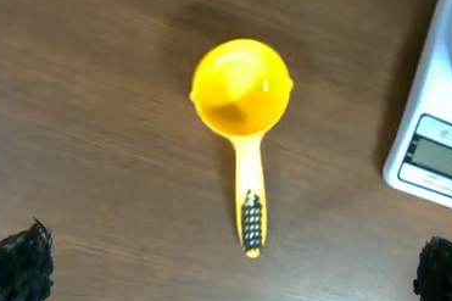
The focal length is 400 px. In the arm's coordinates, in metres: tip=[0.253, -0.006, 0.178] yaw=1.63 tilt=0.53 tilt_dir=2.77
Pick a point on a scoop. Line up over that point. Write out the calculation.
Scoop: pixel (251, 216)
Where the gripper would land: (175, 170)
Gap right in the picture ≈ 0.053 m
Gap up in the picture ≈ -0.033 m
Picture right, in the arm's axes = (cos(yaw), sin(yaw)) = (cos(1.63), sin(1.63)) = (-0.059, 0.998)
Picture up, in the arm's axes = (-sin(yaw), cos(yaw)) = (-0.998, -0.059)
Move = gap right * picture right + gap up * picture up = 0.053 * (-0.059, 0.998) + (-0.033) * (-0.998, -0.059) = (0.030, 0.055) m
New position = tip + move = (0.253, -0.006) + (0.030, 0.055) = (0.283, 0.049) m
Length of the move = sqrt(0.030^2 + 0.055^2) = 0.063 m
Lined up before the move (within 0.02 m)? 0.063 >= 0.02, so no
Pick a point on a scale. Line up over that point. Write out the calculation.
Scale: pixel (442, 159)
Where the gripper would land: (175, 170)
Gap right in the picture ≈ 0.208 m
Gap up in the picture ≈ 0.007 m
Picture right, in the arm's axes = (cos(yaw), sin(yaw)) = (cos(1.63), sin(1.63)) = (-0.059, 0.998)
Picture up, in the arm's axes = (-sin(yaw), cos(yaw)) = (-0.998, -0.059)
Move = gap right * picture right + gap up * picture up = 0.208 * (-0.059, 0.998) + 0.007 * (-0.998, -0.059) = (-0.019, 0.207) m
New position = tip + move = (0.253, -0.006) + (-0.019, 0.207) = (0.234, 0.201) m
Length of the move = sqrt((-0.019)^2 + 0.207^2) = 0.208 m
Lined up before the move (within 0.02 m)? 0.208 >= 0.02, so no
